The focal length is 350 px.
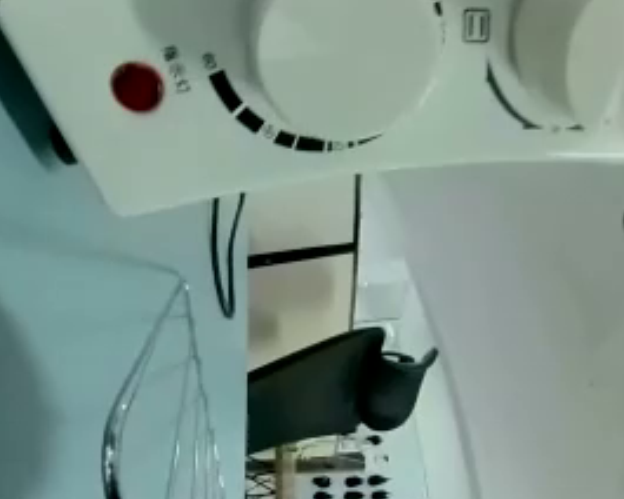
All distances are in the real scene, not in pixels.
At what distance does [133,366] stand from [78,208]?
0.252ft

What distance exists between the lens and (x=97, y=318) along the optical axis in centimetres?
12.1

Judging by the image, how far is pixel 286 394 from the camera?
78.5 cm

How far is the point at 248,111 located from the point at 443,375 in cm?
358.7

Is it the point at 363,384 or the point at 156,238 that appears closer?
the point at 156,238

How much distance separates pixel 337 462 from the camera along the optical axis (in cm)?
265.1

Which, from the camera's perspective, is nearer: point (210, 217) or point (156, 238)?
point (156, 238)

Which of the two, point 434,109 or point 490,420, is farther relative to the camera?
point 490,420

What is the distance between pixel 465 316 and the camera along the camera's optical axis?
351.5cm

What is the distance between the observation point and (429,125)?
0.097 m

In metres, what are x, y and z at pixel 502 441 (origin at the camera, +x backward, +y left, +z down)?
(-2.668, -1.652, 1.418)

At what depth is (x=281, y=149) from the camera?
0.095 m

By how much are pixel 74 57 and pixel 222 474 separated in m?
0.344

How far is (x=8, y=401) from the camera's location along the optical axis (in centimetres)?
6.4

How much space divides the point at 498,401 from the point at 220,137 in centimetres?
348.8

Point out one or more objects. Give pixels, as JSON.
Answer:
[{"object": "wire rack", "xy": [114, 443]}]

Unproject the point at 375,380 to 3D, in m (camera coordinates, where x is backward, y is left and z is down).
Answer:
(-0.874, -0.169, 0.313)

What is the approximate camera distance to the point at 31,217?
91 mm
